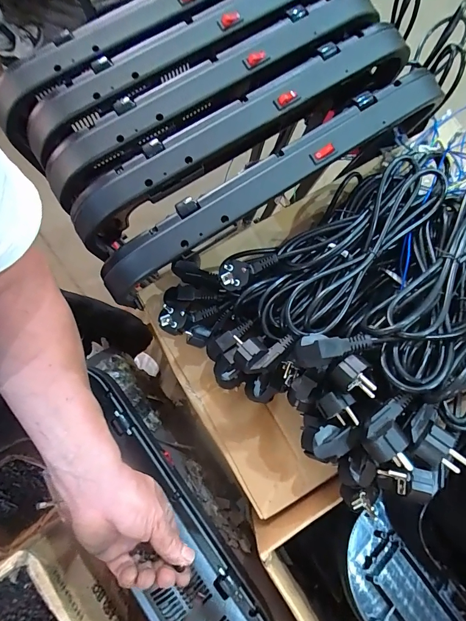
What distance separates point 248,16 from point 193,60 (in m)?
0.094

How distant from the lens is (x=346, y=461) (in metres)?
0.345

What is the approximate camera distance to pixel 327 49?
41.1cm

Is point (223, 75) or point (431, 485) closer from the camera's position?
point (431, 485)

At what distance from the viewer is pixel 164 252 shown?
0.375 m

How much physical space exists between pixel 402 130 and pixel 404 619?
0.600 metres

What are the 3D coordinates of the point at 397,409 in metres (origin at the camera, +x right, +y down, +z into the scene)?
(0.152, 0.091, 0.322)

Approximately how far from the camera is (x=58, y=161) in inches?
17.42

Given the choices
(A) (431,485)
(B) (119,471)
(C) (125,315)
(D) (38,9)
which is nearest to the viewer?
(A) (431,485)

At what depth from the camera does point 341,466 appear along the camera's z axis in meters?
0.350

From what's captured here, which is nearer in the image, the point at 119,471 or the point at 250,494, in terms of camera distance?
the point at 119,471

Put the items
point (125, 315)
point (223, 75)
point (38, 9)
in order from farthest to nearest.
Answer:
point (38, 9) > point (125, 315) > point (223, 75)

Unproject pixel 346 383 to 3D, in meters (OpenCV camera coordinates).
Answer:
(0.108, 0.069, 0.331)

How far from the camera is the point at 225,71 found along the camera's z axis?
409 millimetres

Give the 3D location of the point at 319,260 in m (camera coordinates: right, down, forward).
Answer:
(0.102, -0.060, 0.414)

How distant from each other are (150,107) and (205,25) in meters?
0.133

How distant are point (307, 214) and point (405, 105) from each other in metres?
0.172

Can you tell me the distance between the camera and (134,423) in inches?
18.76

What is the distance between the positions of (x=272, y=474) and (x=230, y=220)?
312 millimetres

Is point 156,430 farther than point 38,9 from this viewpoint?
No

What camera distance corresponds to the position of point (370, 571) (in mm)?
385

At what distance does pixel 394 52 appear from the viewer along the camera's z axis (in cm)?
41.3

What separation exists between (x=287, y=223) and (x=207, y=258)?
0.126 metres
